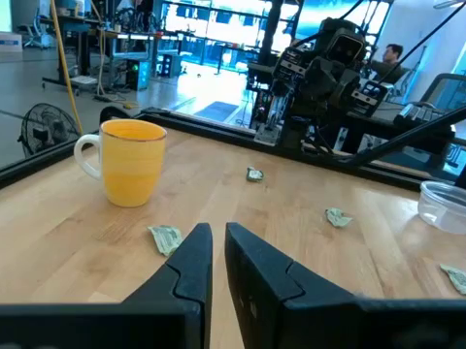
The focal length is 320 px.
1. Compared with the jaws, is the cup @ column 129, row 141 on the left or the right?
left
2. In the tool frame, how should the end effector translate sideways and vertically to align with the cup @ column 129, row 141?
left by 8.0 centimeters, down by 3.2 centimeters
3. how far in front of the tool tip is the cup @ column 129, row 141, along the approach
about 27.3 centimeters
